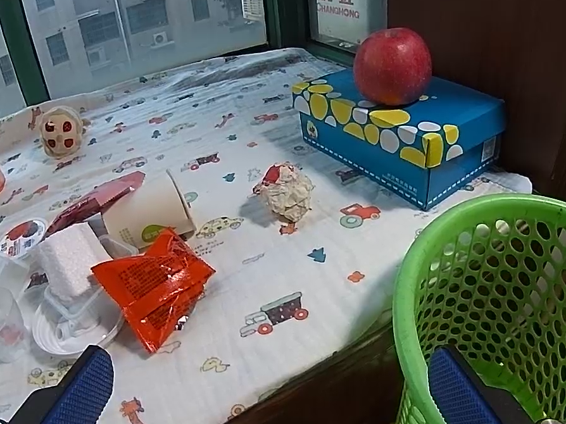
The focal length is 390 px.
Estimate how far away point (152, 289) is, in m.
0.304
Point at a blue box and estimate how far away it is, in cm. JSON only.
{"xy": [395, 138], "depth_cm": 35.8}
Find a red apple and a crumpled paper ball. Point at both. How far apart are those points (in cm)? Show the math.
Red apple: pixel (393, 66), depth ≈ 34.7 cm
Crumpled paper ball: pixel (287, 192), depth ≈ 38.3 cm
Difference across the image ≈ 16.5 cm
Depth difference = 38.3 - 34.7 = 3.6 cm
Total distance = √(difference across the image² + depth difference²) = √(16.5² + 3.6²) = 16.9 cm
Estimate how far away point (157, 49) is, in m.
0.809
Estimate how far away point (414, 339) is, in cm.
21.4
